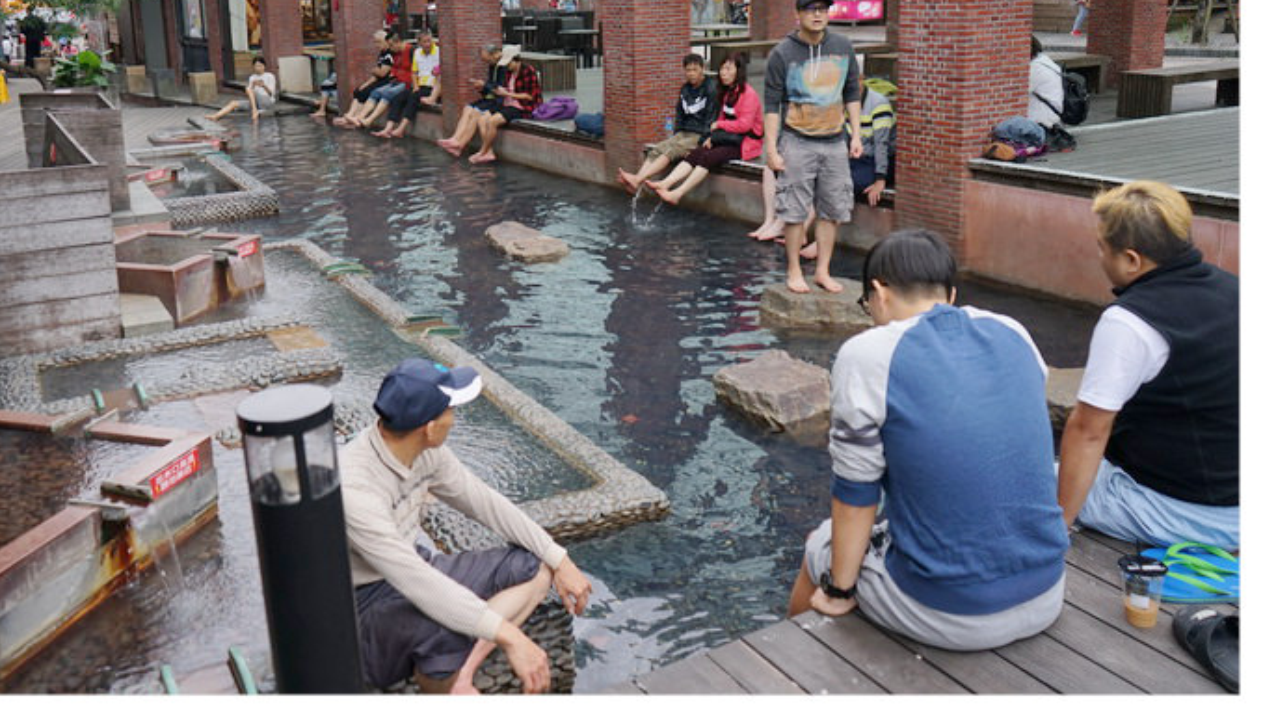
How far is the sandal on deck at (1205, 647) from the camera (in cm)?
308.4
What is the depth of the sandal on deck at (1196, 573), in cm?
339.1
